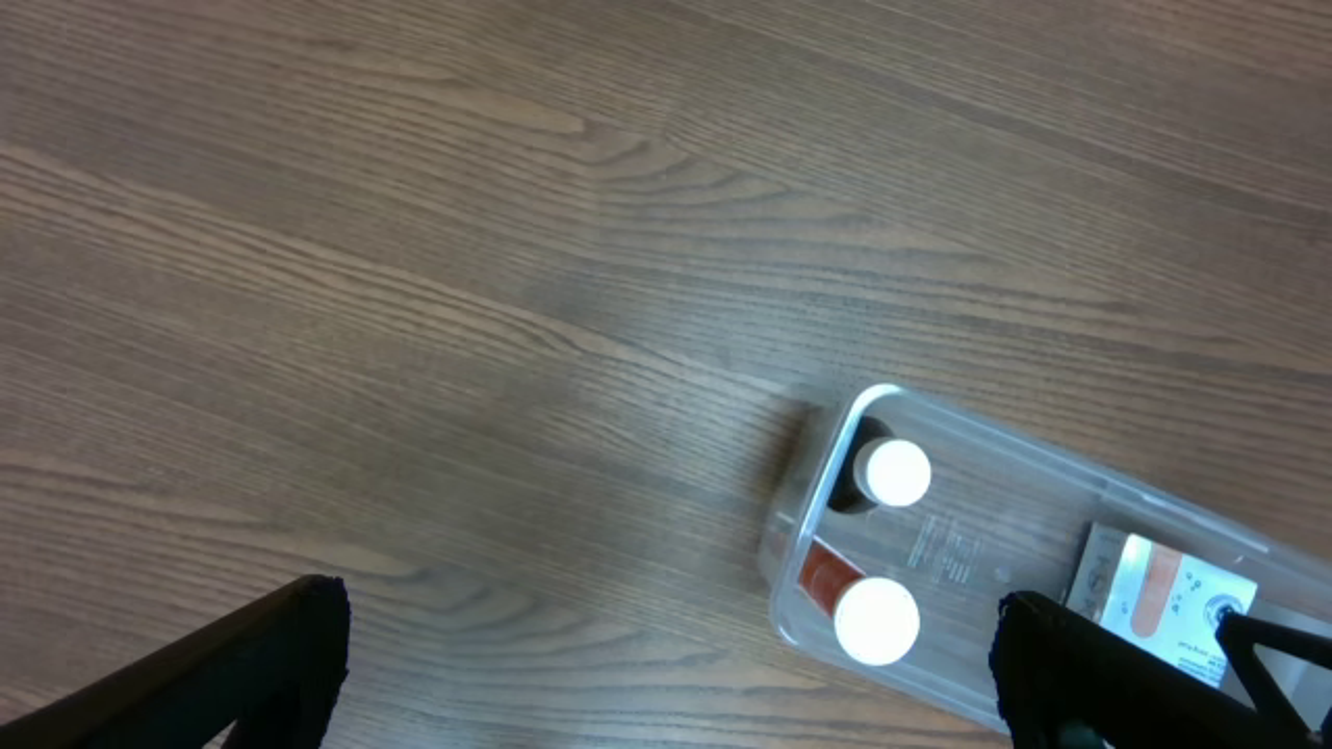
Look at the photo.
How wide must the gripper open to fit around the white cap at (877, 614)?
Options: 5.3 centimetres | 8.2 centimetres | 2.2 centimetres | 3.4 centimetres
3.4 centimetres
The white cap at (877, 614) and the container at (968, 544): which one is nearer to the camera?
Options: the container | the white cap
the white cap
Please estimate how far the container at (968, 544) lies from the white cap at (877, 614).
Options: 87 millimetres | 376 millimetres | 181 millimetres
181 millimetres
